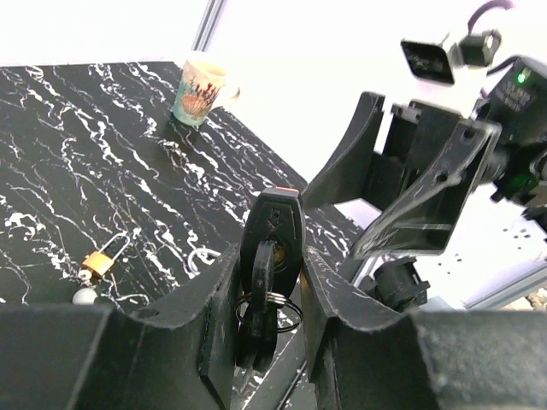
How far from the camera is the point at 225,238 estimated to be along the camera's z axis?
0.595 m

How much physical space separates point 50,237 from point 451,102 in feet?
1.609

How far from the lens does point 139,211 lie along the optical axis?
540mm

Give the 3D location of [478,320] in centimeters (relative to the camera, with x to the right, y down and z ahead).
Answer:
(2.1, 1.1, 3.3)

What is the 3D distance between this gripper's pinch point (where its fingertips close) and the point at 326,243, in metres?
0.594

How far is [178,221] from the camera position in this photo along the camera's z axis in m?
0.566

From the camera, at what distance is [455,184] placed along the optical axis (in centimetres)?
23.9

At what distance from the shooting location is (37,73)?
62.8cm

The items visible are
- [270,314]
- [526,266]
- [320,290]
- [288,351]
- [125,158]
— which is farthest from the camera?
[526,266]

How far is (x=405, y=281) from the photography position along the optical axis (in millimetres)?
540

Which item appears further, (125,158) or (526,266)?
(526,266)

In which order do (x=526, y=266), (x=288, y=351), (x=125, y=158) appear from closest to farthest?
(x=288, y=351)
(x=125, y=158)
(x=526, y=266)

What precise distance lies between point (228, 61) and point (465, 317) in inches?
39.06

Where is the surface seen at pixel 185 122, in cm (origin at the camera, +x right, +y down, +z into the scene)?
(-20.4, -19.5, 75.8)

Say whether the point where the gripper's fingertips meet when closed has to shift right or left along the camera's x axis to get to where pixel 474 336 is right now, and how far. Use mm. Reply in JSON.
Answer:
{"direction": "right", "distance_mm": 22}

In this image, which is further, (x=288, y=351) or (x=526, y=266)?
(x=526, y=266)

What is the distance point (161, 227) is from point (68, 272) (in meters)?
0.152

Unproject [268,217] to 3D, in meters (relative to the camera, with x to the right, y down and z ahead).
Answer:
(-0.002, 0.004, 0.128)

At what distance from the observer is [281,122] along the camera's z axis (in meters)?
0.906

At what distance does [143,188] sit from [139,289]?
0.193 meters

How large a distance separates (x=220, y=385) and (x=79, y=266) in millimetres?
445

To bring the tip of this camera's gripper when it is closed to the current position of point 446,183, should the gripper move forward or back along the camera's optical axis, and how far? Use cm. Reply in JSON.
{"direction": "forward", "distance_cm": 7.7}

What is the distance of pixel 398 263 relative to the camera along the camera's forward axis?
0.560m

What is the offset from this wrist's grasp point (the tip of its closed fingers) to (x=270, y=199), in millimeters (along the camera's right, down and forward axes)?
(0, -23, -23)

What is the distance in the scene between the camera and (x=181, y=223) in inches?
22.34

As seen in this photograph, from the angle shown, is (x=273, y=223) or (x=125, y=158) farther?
(x=125, y=158)

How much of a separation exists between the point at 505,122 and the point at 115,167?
1.820ft
